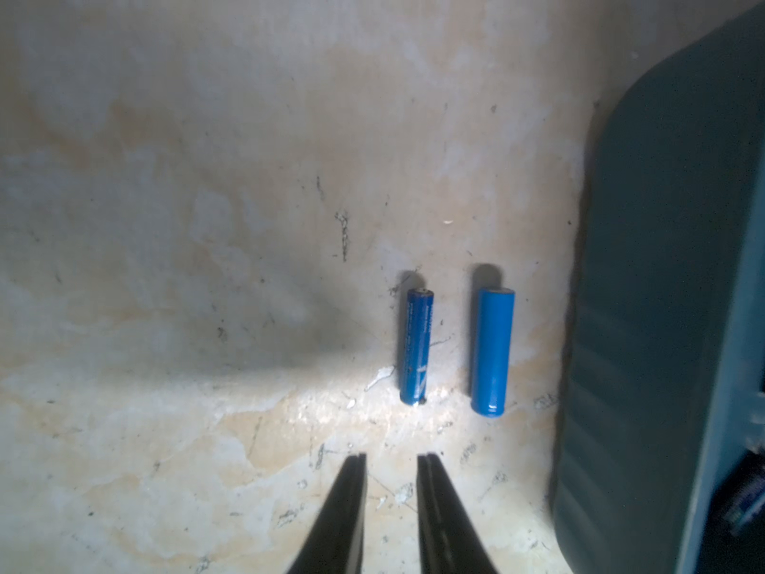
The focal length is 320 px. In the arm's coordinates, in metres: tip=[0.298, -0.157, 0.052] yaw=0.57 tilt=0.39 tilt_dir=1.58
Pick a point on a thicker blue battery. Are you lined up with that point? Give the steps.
Thicker blue battery: at (496, 300)
Spot straight below the gripper: (383, 404)
Gap right in the picture ≈ 0.042 m
Gap up in the picture ≈ 0.042 m
Picture right, in the arm's axes = (cos(yaw), sin(yaw)) = (cos(0.57), sin(0.57)) = (0.842, 0.540)
Picture up, in the arm's axes = (-sin(yaw), cos(yaw)) = (-0.540, 0.842)
Move = gap right · picture right + gap up · picture up = 0.042 · (0.842, 0.540) + 0.042 · (-0.540, 0.842) = (0.013, 0.058) m
Target = tip + move = (0.298, -0.157) + (0.013, 0.058) = (0.311, -0.099) m
Length of the move = √(0.013² + 0.058²) = 0.059 m
Lined up (within 0.02 m)? 0.059 ≥ 0.02, so no
